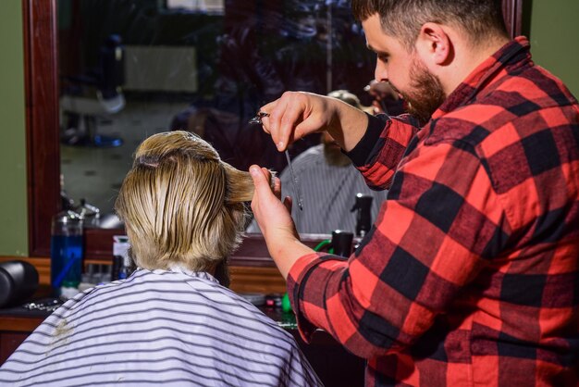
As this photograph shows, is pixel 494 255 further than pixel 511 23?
No

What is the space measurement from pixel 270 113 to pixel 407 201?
489 mm

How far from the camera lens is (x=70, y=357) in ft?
5.60

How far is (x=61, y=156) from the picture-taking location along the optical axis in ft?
9.43

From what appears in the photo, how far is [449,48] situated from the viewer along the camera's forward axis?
1251 millimetres

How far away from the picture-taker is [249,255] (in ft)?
9.20

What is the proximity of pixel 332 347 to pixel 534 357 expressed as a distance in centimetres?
130

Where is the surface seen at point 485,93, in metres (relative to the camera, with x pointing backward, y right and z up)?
(-1.25, 0.32, 0.16)

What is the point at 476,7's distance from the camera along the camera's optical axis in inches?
48.4

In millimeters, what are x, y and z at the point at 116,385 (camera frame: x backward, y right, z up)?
(-1629, -367, -406)

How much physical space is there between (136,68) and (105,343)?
2061mm

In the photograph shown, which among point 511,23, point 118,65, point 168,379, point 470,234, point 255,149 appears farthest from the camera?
point 118,65

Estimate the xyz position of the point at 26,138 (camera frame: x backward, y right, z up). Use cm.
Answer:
(-285, -97, 20)

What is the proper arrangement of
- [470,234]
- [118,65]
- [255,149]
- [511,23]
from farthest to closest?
1. [118,65]
2. [255,149]
3. [511,23]
4. [470,234]

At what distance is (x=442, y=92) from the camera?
4.30ft

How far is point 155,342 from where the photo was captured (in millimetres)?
1662

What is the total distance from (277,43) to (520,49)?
5.99 feet

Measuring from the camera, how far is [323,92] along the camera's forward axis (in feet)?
9.98

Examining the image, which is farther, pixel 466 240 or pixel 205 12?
pixel 205 12

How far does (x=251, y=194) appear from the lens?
1816 millimetres

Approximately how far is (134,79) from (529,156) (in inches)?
104

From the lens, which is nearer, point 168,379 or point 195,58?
point 168,379

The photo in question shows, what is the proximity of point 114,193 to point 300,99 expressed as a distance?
1.29 m
